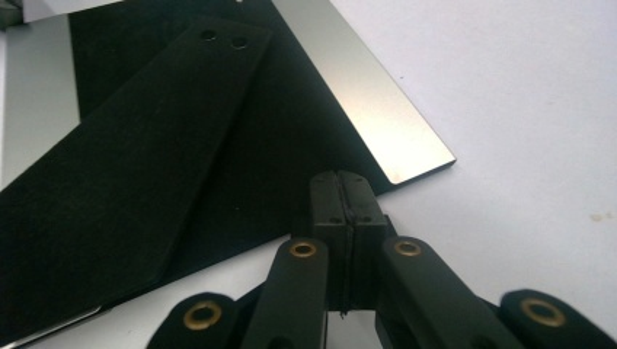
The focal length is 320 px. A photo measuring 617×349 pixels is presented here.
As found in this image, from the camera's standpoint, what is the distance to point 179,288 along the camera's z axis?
0.090 metres

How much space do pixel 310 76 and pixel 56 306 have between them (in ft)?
0.404

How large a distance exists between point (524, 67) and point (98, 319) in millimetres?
198

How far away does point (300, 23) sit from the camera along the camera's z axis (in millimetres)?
168

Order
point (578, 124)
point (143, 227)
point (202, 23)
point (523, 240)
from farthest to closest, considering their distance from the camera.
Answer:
point (202, 23), point (578, 124), point (523, 240), point (143, 227)

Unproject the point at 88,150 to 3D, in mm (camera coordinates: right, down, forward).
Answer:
(-72, -8, 102)

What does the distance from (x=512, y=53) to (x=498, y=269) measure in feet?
0.375

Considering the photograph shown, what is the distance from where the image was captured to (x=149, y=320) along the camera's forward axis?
96 mm

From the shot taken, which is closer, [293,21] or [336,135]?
[336,135]

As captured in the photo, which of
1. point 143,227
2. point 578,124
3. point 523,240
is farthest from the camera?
point 578,124

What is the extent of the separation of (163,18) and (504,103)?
176mm

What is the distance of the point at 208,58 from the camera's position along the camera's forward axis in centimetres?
14.2

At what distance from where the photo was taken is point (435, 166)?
0.126 m

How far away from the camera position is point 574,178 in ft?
0.406

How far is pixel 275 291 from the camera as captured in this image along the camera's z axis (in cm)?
5.6

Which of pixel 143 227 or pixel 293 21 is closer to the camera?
pixel 143 227

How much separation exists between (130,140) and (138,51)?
70 mm

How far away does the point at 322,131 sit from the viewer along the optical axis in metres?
0.131

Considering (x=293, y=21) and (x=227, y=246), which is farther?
(x=293, y=21)

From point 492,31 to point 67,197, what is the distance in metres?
0.203

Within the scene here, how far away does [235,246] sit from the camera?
0.353 feet

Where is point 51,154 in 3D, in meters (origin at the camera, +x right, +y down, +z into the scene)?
(-0.082, -0.006, 0.101)

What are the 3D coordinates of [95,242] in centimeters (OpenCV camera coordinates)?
(-5.9, 1.9, 8.7)
